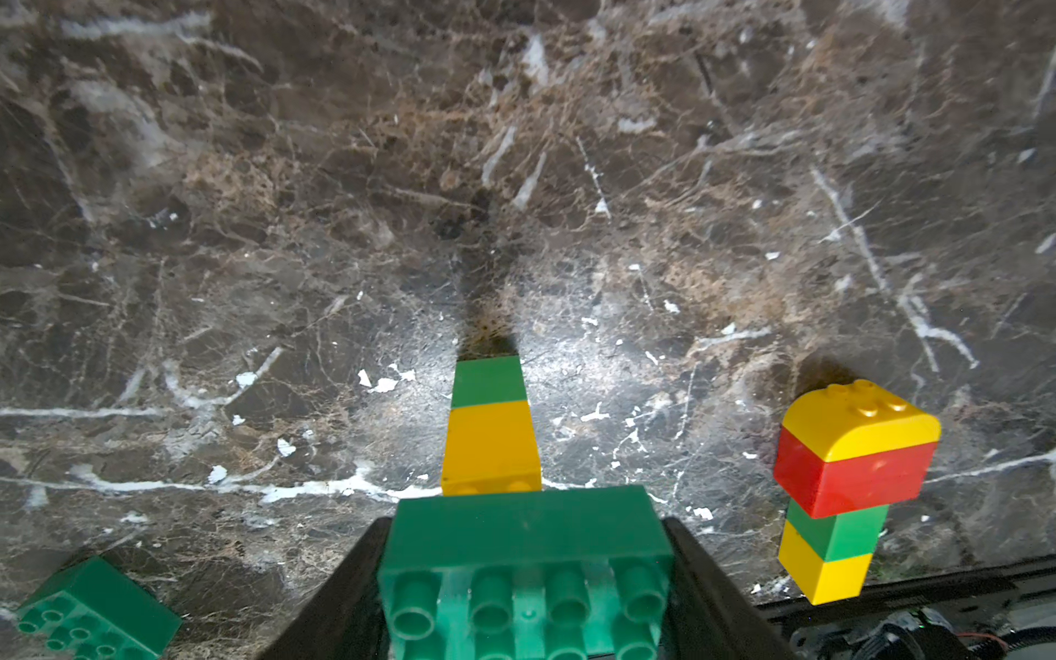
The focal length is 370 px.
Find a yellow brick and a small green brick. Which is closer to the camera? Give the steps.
Yellow brick: pixel (493, 452), depth ≈ 12.2 cm
Small green brick: pixel (841, 537), depth ≈ 21.6 cm
Compare the depths: 12.2 < 21.6
Answer: yellow brick
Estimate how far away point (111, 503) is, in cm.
19.2
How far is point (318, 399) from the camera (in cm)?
18.2
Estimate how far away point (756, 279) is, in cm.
18.4
